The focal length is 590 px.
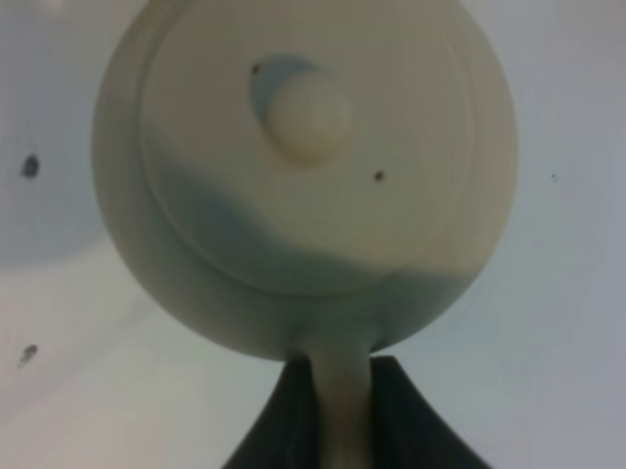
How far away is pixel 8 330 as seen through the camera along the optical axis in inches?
8.20

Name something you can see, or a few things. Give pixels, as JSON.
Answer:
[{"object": "teapot", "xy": [304, 177]}]

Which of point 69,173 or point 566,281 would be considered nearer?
point 69,173

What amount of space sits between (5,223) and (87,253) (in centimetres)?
3.8

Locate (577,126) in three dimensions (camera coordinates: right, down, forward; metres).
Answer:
(0.133, -0.056, 0.305)

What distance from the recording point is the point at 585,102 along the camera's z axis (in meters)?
0.300

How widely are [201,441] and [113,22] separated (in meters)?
0.265

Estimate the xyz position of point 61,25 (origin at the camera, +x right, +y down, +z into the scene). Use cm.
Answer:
(-7.4, -6.1, 17.6)

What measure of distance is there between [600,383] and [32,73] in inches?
14.41

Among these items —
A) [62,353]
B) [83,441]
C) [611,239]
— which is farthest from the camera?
[611,239]

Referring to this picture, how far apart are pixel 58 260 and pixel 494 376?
262 millimetres

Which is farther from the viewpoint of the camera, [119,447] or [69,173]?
[119,447]

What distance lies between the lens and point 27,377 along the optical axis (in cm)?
22.6

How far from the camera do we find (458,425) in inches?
14.65

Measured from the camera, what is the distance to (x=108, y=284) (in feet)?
0.783

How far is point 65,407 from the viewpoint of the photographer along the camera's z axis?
0.251 metres

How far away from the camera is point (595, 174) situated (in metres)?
0.318

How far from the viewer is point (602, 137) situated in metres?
0.310
